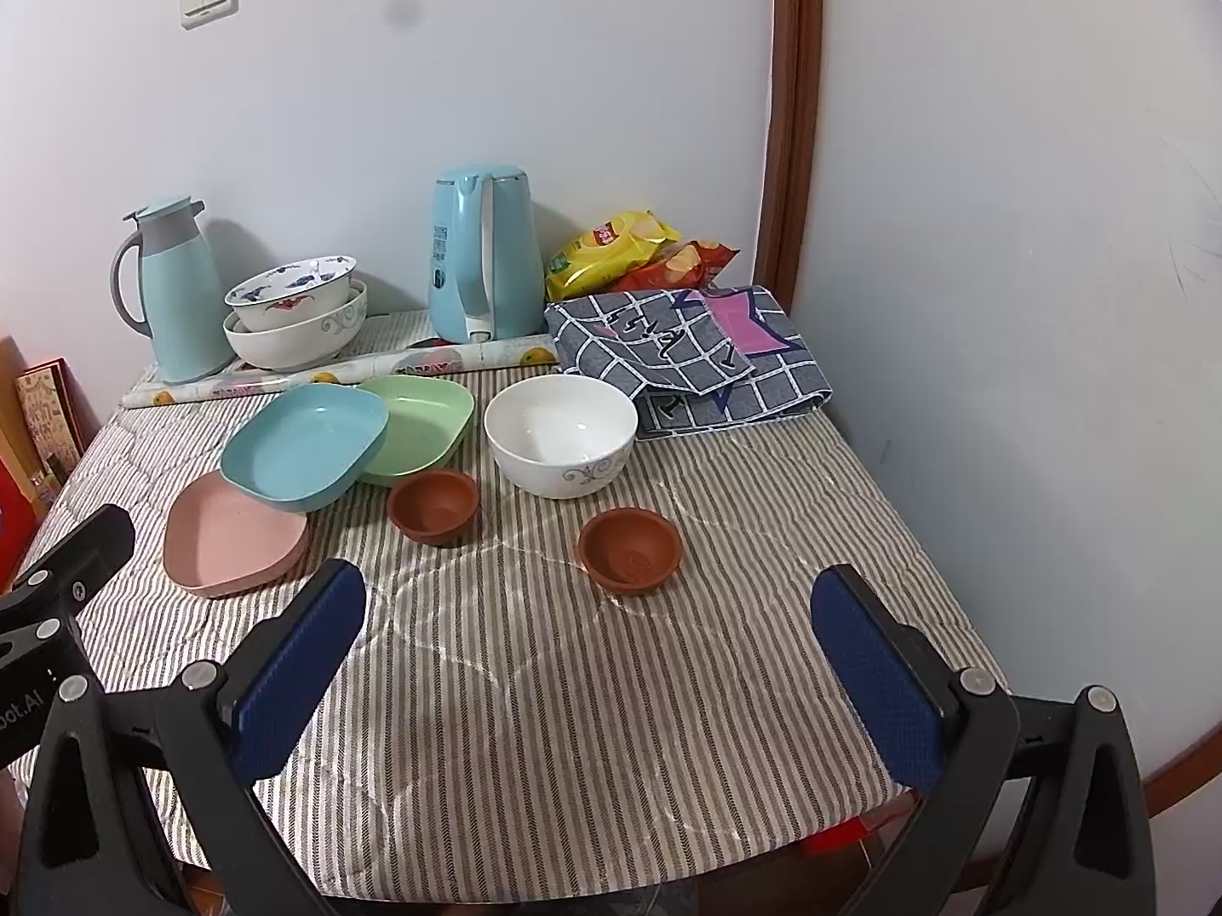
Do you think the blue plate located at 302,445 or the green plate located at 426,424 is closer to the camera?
The blue plate is closest.

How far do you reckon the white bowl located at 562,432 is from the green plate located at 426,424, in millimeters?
They're about 144 mm apart.

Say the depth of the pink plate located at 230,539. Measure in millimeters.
That's 364 mm.

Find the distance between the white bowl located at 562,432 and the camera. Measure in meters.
The camera is 0.47 m from the white bowl located at 562,432.

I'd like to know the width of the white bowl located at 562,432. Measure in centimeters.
Probably around 12 cm.

